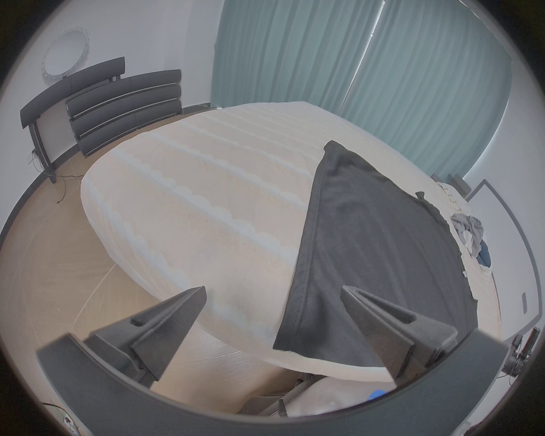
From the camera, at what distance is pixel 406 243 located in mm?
204

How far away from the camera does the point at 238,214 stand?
162 mm

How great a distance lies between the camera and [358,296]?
0.072m

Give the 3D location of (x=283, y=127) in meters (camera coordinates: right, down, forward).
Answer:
(0.036, -0.273, 0.400)

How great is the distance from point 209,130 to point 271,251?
28.9 cm

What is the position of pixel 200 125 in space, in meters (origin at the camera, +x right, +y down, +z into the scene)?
(-0.163, -0.211, 0.281)

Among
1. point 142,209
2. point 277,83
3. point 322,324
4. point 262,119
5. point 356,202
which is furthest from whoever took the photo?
point 277,83

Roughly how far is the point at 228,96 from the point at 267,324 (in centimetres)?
234.2

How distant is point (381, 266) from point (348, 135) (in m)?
0.649

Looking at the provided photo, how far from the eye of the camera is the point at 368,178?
29.5 cm

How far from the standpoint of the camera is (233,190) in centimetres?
18.2

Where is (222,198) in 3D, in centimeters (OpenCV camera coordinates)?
(-5.9, -2.4, 16.9)

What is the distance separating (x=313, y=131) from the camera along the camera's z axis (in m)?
0.450

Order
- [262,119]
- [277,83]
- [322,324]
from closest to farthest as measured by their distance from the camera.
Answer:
[322,324] → [262,119] → [277,83]

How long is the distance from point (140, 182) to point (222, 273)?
0.165 metres

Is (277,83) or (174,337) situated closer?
(174,337)

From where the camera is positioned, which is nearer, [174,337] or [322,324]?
[174,337]

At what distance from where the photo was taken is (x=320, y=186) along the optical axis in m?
0.229

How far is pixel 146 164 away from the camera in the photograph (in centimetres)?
17.2

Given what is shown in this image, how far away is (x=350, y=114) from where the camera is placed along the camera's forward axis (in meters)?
1.162

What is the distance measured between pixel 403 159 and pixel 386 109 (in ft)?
2.085

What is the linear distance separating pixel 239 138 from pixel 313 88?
1.519m

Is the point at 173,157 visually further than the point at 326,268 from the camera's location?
Yes
